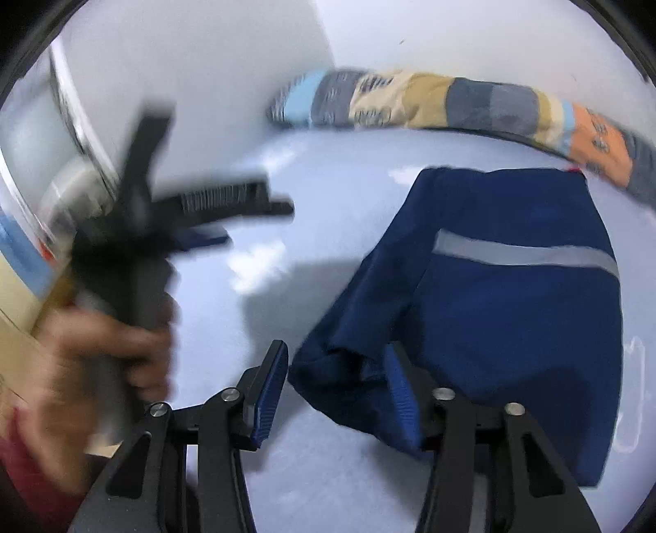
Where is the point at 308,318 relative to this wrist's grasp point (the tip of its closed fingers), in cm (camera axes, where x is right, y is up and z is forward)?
(-2.8, -0.8, 14.6)

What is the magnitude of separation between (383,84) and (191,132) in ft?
1.86

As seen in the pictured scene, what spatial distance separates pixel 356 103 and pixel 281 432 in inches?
29.23

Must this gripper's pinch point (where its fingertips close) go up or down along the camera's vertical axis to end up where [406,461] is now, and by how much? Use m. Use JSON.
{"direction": "down", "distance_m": 0.109}

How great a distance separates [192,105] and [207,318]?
65.2 cm

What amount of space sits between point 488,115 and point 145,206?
2.050 feet

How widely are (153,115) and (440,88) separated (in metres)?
0.62

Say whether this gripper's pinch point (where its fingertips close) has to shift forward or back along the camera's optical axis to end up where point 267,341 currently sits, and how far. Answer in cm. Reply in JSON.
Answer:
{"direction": "forward", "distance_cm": 14.2}

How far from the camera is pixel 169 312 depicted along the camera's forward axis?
126mm

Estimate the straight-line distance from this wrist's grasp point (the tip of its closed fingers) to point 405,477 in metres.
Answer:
0.14

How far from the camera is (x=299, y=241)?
0.36 metres

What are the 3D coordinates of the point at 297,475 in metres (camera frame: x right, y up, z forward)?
(-0.032, -0.173, 0.170)

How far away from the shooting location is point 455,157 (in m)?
0.41

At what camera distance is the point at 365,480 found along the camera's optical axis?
0.15 metres

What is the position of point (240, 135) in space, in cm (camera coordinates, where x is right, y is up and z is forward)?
(-30.7, 47.8, 70.0)

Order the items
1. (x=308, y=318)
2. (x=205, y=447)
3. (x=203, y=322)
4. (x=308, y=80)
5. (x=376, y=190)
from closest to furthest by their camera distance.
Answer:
(x=205, y=447) → (x=308, y=318) → (x=203, y=322) → (x=376, y=190) → (x=308, y=80)

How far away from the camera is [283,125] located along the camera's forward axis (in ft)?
2.64

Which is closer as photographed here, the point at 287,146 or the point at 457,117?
the point at 457,117

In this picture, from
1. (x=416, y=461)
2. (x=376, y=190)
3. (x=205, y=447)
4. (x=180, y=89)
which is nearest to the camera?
(x=205, y=447)

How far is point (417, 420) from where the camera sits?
2.62 inches

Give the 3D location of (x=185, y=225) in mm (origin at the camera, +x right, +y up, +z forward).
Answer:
(-73, 27, 108)

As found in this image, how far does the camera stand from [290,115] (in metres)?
0.71

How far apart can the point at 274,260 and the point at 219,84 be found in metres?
0.68

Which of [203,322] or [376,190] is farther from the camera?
[376,190]

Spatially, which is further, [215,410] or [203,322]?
[203,322]

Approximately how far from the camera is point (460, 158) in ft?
1.34

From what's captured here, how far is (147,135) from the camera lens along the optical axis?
0.09 m
